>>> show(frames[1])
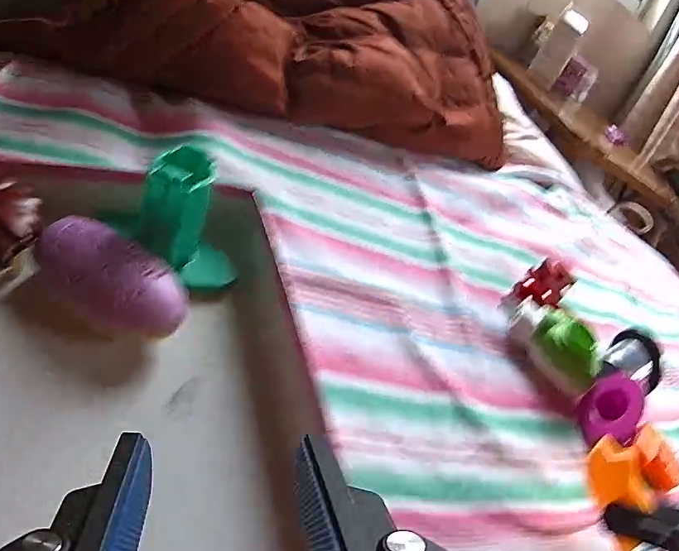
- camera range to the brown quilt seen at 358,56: 43.3 centimeters.
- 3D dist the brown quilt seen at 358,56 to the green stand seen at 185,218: 29.4 centimeters.
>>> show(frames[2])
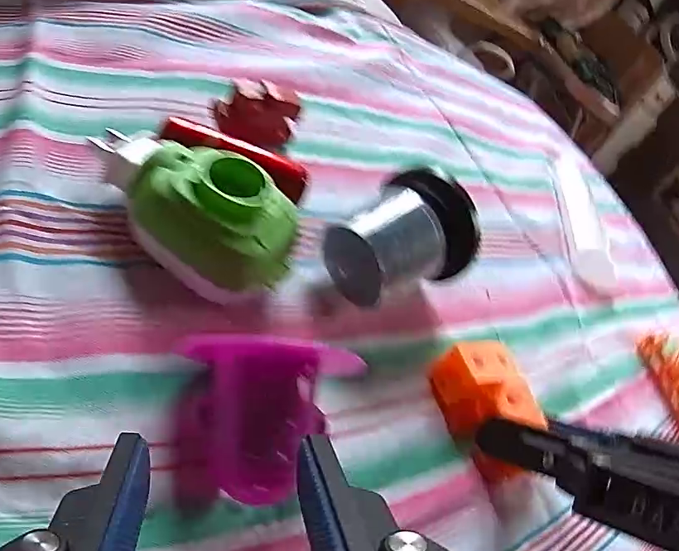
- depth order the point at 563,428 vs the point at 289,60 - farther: The point at 289,60.
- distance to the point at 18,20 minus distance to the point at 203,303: 5.1 centimeters.
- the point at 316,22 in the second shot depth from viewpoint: 42.0 centimeters.
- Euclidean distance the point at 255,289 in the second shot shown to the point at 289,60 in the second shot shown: 22.8 centimeters.
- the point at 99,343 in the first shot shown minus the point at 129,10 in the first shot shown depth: -12.2 centimeters.
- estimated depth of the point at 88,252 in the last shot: 17.1 centimeters.
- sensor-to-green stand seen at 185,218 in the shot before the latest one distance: 21.3 centimeters.
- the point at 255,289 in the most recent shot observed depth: 18.5 centimeters.
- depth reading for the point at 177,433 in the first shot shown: 18.3 centimeters.
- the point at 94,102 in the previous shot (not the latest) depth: 32.2 centimeters.
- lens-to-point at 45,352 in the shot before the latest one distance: 17.8 centimeters.
